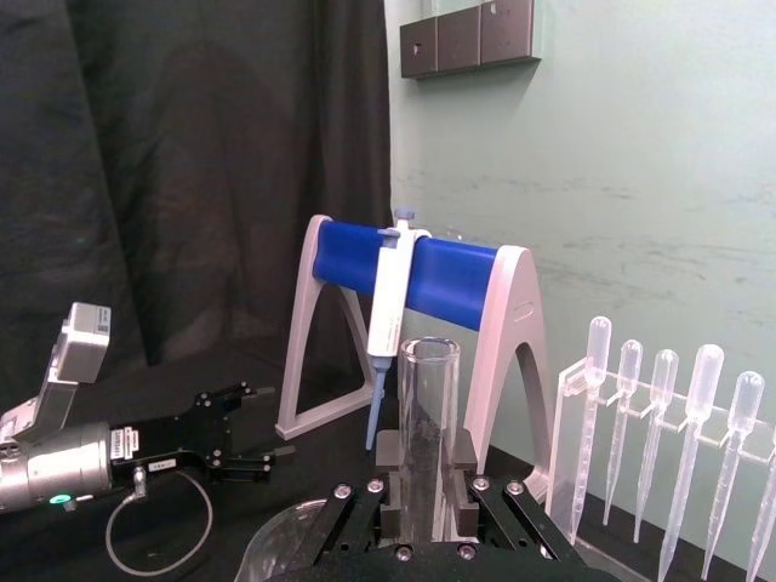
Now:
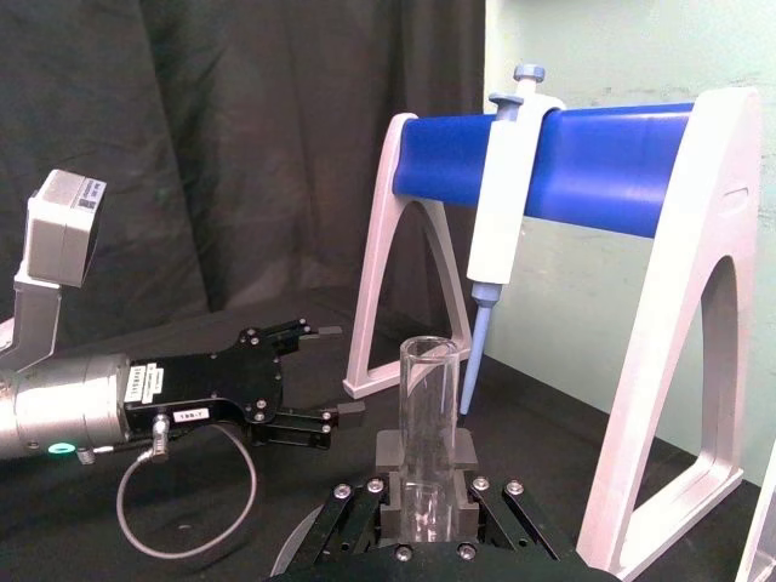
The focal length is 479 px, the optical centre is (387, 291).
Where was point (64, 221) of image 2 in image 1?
[91, 341]
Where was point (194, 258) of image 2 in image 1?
[134, 319]
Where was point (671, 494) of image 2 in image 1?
hidden
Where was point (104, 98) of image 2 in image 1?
[54, 184]
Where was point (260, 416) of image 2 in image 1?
[216, 462]
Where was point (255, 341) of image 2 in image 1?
[207, 403]
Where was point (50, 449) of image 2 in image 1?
[51, 500]
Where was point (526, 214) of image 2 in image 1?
[407, 306]
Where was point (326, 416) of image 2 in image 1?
[266, 458]
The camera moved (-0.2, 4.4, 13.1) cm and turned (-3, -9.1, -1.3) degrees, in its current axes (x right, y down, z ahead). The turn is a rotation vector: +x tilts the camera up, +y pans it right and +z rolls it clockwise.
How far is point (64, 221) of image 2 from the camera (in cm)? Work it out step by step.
In image 1: (91, 341)
Lens distortion: small
With the camera's turn undone = (91, 341) rotated by (3, 9.1, 1.3) degrees = (188, 307)
Parallax in x = 188 - 64 = 124 px
Pixels from centre = 188 - 387 = -199 px
Depth = (focal length · move right - pixels from centre · move ahead) / parallax = (479 · (-0.2) - (-199) · 13.1) / 124 = (-95.8 - (-2606.9)) / 124 = 2511.1 / 124 = 20.3 cm
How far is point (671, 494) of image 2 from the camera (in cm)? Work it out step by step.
In image 1: hidden, so can't triangulate
Depth by eye ≈ 33.9 cm
